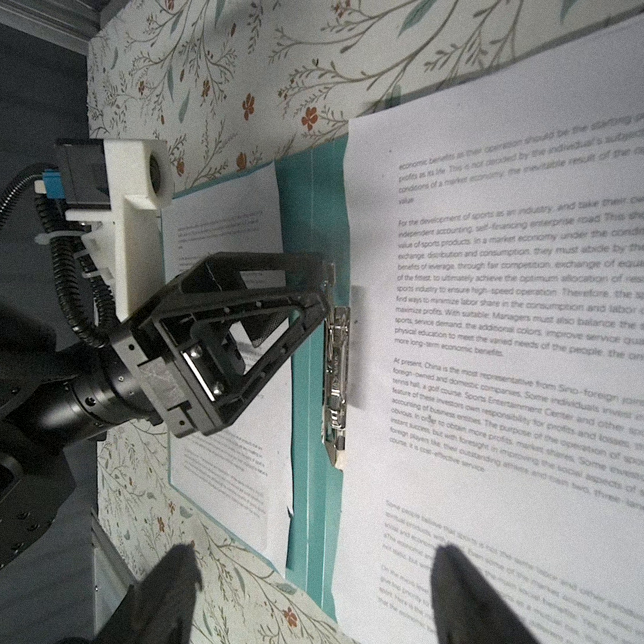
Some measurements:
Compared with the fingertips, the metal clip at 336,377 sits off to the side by 0.7 in to the right.
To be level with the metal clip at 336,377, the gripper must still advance 6.4 in.
